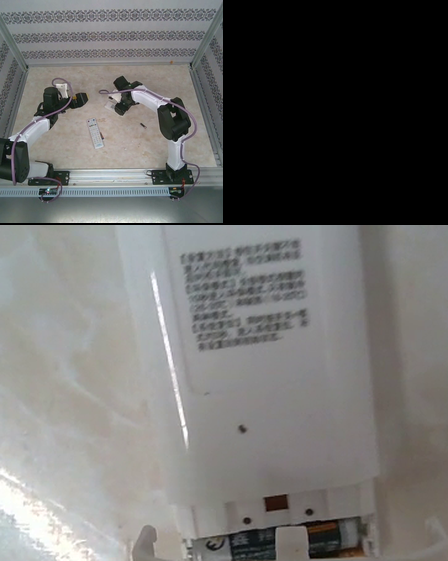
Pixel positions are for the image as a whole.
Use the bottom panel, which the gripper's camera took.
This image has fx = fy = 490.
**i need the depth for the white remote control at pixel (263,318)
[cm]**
10.8cm

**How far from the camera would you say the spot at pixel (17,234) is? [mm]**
126mm

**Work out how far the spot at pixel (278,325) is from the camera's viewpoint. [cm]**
10.8cm

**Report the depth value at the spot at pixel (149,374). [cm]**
11.1cm

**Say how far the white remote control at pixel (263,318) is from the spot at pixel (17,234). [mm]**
64mm

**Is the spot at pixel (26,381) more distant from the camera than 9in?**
no

